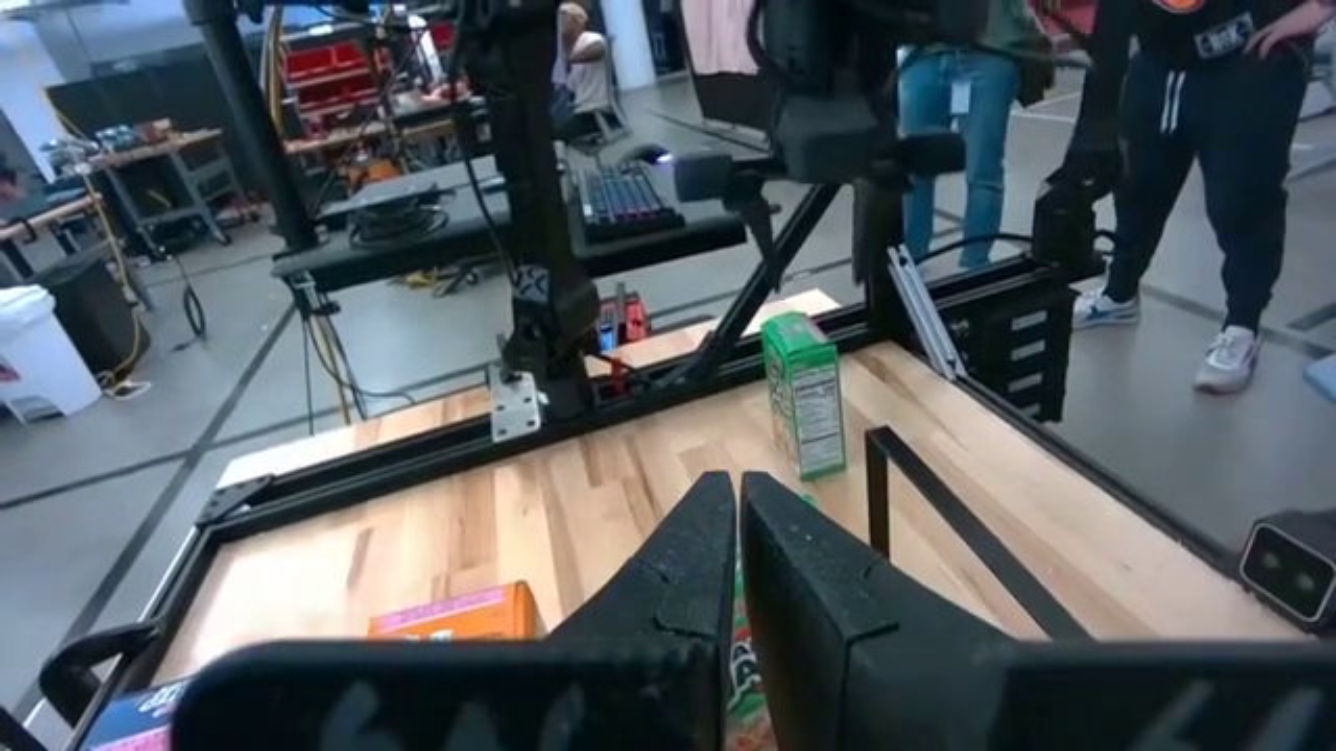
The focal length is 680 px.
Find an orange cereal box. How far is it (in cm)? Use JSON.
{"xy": [493, 614], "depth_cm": 27.7}
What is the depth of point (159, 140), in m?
4.98
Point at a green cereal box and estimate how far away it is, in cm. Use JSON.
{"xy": [804, 403], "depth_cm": 53.6}
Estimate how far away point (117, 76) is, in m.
4.72
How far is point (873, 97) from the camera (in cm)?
40.9
